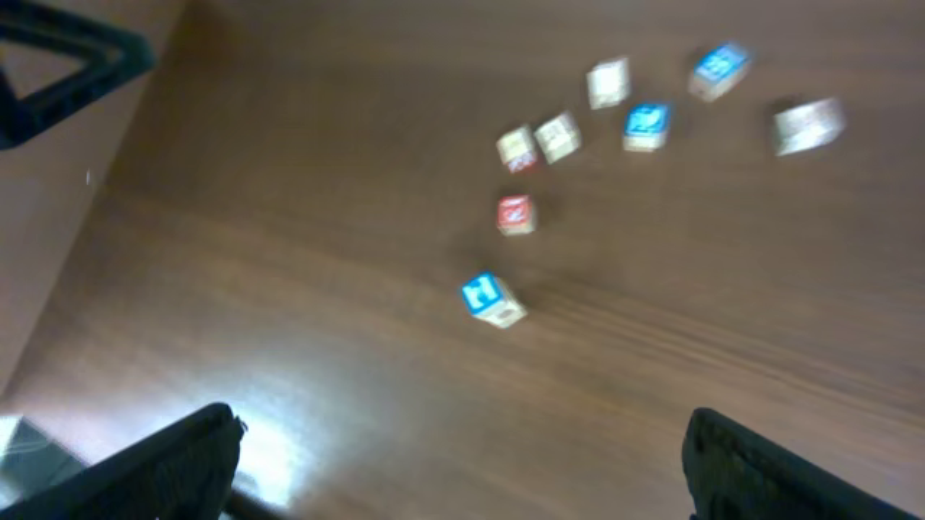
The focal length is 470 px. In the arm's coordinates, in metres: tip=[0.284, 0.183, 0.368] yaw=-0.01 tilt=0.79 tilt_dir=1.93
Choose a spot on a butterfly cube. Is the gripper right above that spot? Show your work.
Butterfly cube: pixel (493, 305)
Going straight down, the gripper lands at: (597, 407)
Gap right in the image ≈ -0.074 m
Gap up in the image ≈ 0.084 m
Image right, in the arm's axes = (cos(yaw), sin(yaw)) = (cos(-0.01), sin(-0.01)) = (1.000, -0.010)
Image up, in the arm's axes = (-sin(yaw), cos(yaw)) = (0.010, 1.000)
Move = gap right * image right + gap up * image up = -0.074 * (1.000, -0.010) + 0.084 * (0.010, 1.000) = (-0.073, 0.085) m
New position = tip + move = (0.284, 0.183) + (-0.073, 0.085) = (0.211, 0.268) m
Length of the move = sqrt((-0.073)^2 + 0.085^2) = 0.112 m
Lined up (within 0.02 m)? 0.112 >= 0.02, so no
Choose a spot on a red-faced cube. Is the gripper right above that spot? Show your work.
Red-faced cube: pixel (515, 207)
Going straight down, the gripper lands at: (597, 407)
Gap right in the image ≈ -0.067 m
Gap up in the image ≈ 0.198 m
Image right, in the arm's axes = (cos(yaw), sin(yaw)) = (cos(-0.01), sin(-0.01)) = (1.000, -0.010)
Image up, in the arm's axes = (-sin(yaw), cos(yaw)) = (0.010, 1.000)
Move = gap right * image right + gap up * image up = -0.067 * (1.000, -0.010) + 0.198 * (0.010, 1.000) = (-0.065, 0.199) m
New position = tip + move = (0.284, 0.183) + (-0.065, 0.199) = (0.219, 0.382) m
Length of the move = sqrt((-0.065)^2 + 0.199^2) = 0.209 m
Lined up (within 0.02 m)? 0.209 >= 0.02, so no
